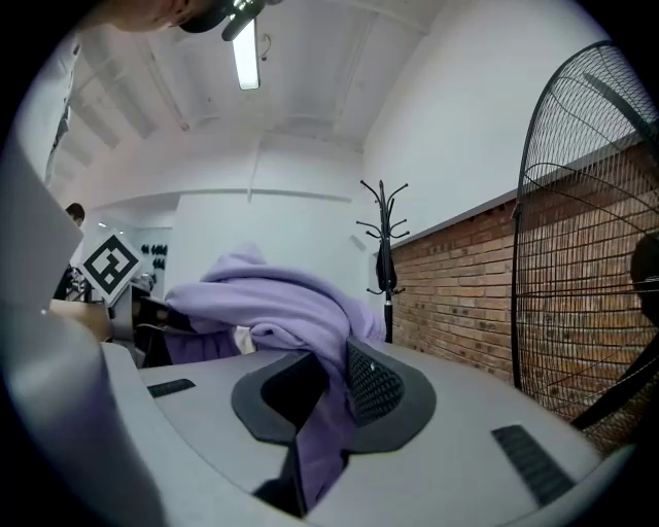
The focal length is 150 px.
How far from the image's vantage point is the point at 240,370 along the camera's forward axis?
5.9cm

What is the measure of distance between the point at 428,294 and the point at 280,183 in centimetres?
187.8

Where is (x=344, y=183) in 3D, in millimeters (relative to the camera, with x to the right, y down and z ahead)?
(149, -991, 1859)

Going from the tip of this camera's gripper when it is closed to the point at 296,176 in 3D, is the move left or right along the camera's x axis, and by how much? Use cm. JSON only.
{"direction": "left", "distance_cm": 44.0}

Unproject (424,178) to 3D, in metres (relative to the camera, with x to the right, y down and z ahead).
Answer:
(0.610, -0.550, 0.873)

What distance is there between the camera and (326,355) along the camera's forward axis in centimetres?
9.0

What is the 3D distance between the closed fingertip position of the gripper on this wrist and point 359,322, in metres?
0.03

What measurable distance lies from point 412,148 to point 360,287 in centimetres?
143.0

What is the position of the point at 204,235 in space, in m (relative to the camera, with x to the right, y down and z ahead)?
(-1.440, -0.294, 1.445)

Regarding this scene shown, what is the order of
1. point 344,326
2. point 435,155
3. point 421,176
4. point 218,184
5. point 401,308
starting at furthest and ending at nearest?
point 218,184, point 401,308, point 421,176, point 435,155, point 344,326

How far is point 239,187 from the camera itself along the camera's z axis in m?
1.57

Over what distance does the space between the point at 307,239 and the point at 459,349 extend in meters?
1.63

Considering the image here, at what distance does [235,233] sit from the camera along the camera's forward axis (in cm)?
153.8

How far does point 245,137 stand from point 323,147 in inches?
44.10

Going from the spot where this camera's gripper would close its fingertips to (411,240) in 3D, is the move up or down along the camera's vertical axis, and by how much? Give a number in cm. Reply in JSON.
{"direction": "up", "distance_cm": 21.7}

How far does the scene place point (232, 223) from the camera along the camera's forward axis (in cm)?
154.1

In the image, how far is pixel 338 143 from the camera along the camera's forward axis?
1938 mm

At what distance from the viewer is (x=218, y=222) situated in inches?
59.19

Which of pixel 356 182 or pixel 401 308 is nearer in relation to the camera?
pixel 401 308

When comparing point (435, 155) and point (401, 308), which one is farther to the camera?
point (401, 308)

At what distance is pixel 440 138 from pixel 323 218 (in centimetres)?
135.3

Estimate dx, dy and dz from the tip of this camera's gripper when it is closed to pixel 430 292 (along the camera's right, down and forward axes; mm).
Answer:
(702, 170, 878)

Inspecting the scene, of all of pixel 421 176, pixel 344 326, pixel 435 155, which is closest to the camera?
pixel 344 326

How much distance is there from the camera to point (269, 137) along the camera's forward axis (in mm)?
1728

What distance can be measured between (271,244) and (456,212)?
1615 millimetres

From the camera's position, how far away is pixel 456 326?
0.73 m
